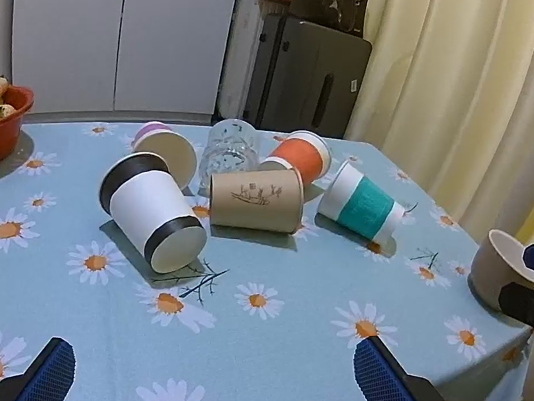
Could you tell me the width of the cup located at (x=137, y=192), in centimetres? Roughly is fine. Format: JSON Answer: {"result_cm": 6}
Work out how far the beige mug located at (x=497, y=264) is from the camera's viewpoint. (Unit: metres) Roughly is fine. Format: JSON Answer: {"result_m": 0.31}
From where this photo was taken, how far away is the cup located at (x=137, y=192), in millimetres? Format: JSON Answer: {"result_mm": 286}
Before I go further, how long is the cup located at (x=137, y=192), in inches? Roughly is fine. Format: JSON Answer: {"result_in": 4}
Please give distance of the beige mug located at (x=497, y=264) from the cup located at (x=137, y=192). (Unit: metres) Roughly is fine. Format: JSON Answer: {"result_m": 0.40}
